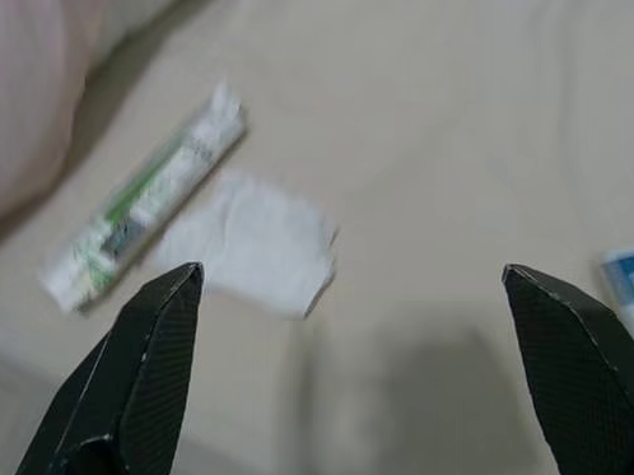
**whether the surface at (31, 359) is farther from the viewer than the surface at (155, 0)
A) Yes
B) No**
B

**Looking at this photo, is the surface at (153, 403) or the surface at (415, 428) farther from where the picture was taken?
A) the surface at (153, 403)
B) the surface at (415, 428)**
B

**I want to know how far the surface at (14, 180) is from the camera.
A) 58.9 cm
B) 28.0 cm**
B

**I'd like the distance from the camera to the surface at (341, 339).
A) 23.2 cm
B) 32.8 cm**
A

